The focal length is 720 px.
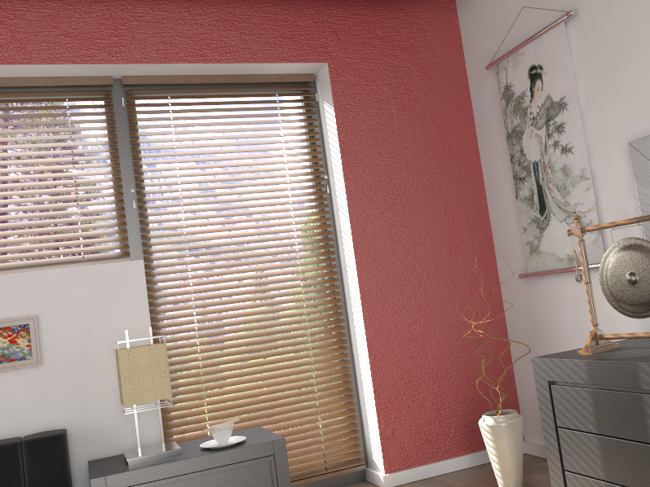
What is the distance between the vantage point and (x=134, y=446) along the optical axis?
9.93ft

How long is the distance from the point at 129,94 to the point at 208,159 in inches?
19.0

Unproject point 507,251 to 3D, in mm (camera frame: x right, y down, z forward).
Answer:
(943, 40, 3693)

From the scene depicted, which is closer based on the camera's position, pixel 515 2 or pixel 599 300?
pixel 599 300

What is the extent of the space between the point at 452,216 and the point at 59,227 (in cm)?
190

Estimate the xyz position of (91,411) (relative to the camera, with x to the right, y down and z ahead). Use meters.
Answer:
(-0.94, 0.68, 2.99)

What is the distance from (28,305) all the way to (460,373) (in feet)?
6.69

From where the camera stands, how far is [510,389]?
3738 mm

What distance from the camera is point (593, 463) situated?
237 centimetres

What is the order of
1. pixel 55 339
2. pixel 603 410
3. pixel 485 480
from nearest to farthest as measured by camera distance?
pixel 603 410
pixel 55 339
pixel 485 480

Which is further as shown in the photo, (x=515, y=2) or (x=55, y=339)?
(x=515, y=2)

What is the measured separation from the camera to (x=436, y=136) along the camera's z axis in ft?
12.4

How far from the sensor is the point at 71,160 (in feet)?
11.0

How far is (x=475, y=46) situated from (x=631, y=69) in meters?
1.15

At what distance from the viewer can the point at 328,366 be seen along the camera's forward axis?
11.9 ft

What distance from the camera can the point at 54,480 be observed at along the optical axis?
9.01ft

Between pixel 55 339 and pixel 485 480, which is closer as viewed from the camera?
pixel 55 339

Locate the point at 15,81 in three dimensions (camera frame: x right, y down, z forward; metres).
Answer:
(-1.38, -0.73, 3.29)

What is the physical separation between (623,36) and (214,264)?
2073 mm

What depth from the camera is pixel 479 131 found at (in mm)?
3824

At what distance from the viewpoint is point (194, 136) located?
3.61 m

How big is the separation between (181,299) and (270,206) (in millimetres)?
649

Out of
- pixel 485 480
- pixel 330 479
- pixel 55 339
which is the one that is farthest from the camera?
pixel 330 479
